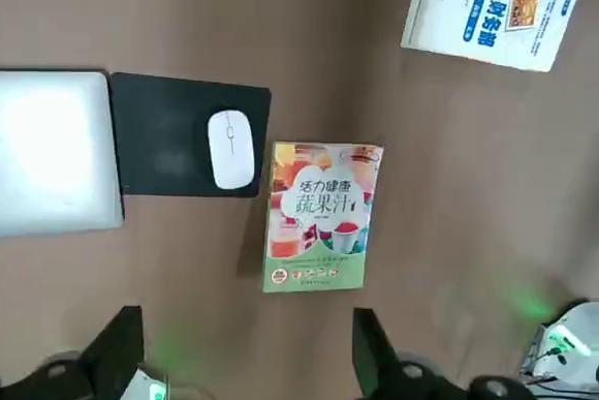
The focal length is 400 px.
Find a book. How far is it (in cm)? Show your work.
Location: (321, 181)
Edge pixels: (317, 289), (327, 144)
Apparent span = √((327 - 317)² + (289 - 144)²) = 145 px
Physical span ≈ 24.0 cm
Distance = focal length · physical span / apparent span = 400 · 24.0 / 145 = 66.2 cm
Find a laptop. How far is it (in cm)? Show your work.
Location: (27, 155)
Edge pixels: (30, 71), (30, 234)
Apparent span = 234 - 71 = 163 px
Physical span ≈ 21.3 cm
Distance = focal length · physical span / apparent span = 400 · 21.3 / 163 = 52.3 cm
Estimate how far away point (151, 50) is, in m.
0.493
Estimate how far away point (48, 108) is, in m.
0.479
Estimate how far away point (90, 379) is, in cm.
10.6
